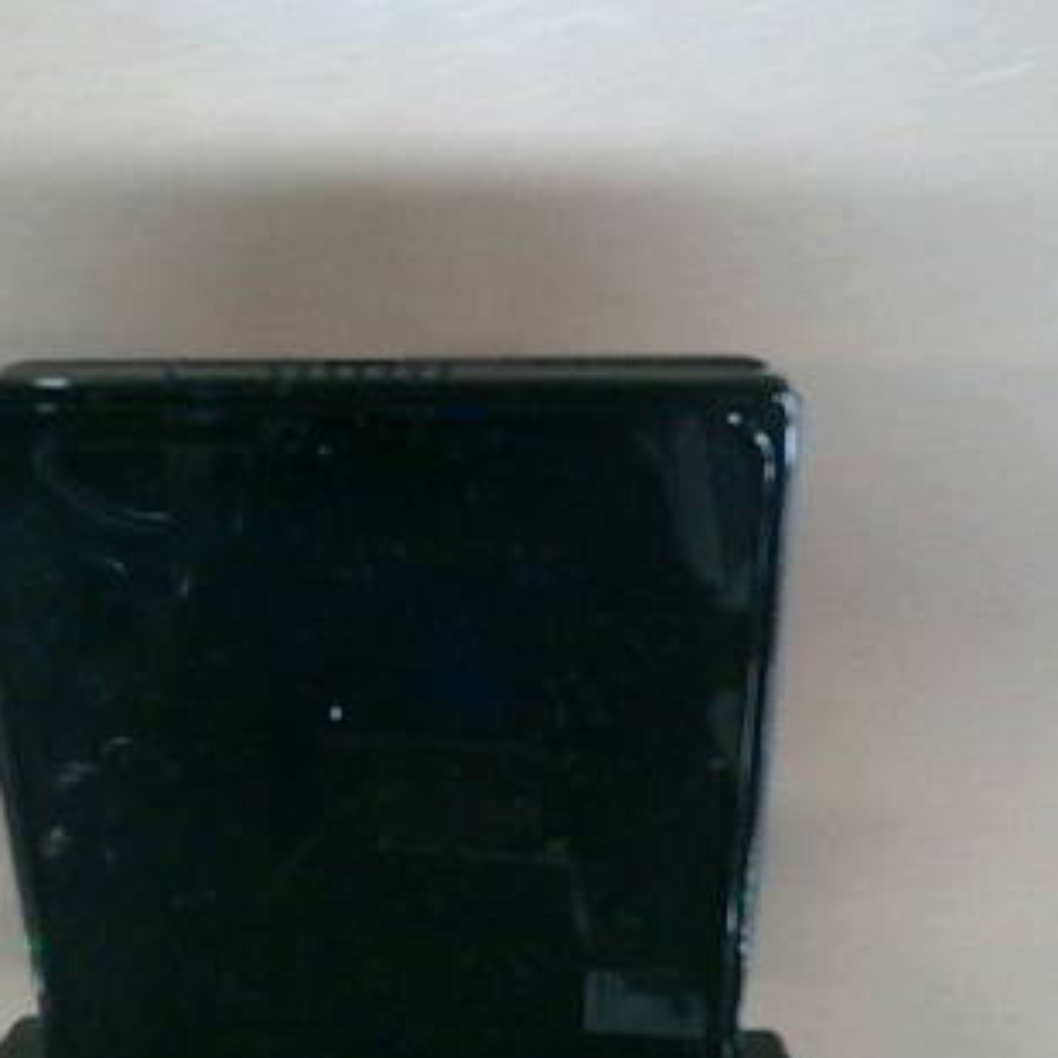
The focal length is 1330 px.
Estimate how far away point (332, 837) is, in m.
0.124
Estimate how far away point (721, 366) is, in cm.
11.2
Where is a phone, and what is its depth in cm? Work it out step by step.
Pixel: (377, 656)
Edge pixels: (22, 883), (749, 883)
Apparent span = 749 - 22 = 727 px
Physical span ≈ 7.0 cm
Distance from the camera = focal length · physical span / apparent span = 1330 · 7.0 / 727 = 12.8 cm
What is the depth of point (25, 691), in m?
0.121
